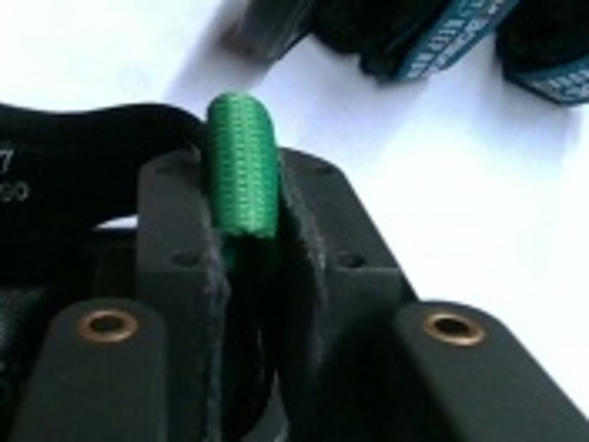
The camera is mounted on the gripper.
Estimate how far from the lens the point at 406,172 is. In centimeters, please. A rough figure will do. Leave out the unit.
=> 21
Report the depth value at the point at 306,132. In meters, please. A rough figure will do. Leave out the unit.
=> 0.21
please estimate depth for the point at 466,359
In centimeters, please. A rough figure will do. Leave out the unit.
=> 7
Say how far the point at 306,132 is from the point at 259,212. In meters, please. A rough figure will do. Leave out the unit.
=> 0.11
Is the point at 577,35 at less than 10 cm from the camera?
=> No
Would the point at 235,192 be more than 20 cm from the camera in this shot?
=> No
